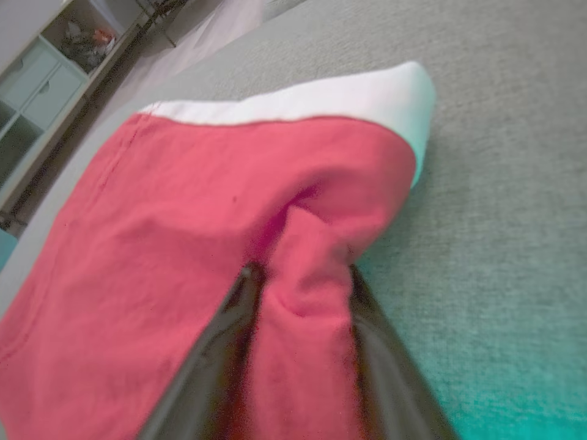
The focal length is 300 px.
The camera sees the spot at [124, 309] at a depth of 0.10 m.
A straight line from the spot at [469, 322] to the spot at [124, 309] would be 0.10 m long.
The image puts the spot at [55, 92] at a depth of 1.80 m.
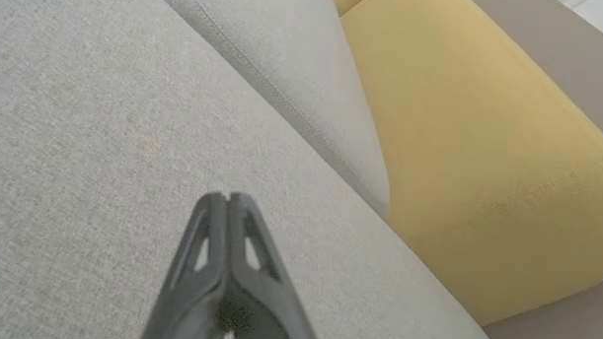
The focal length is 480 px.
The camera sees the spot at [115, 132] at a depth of 0.25 m.
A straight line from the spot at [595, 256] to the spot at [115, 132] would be 0.89 m long.
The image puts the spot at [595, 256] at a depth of 0.89 m.
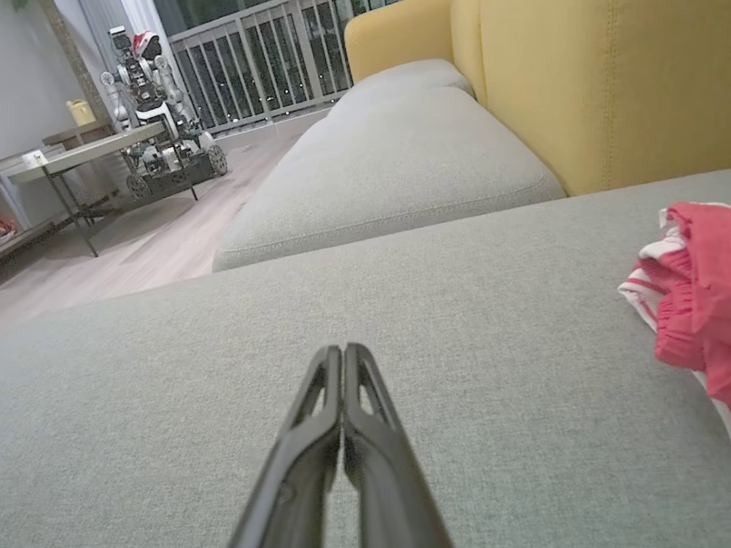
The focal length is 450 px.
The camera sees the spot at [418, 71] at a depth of 2.24 m.
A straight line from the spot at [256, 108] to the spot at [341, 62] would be 0.87 m long.
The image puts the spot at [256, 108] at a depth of 4.15 m.
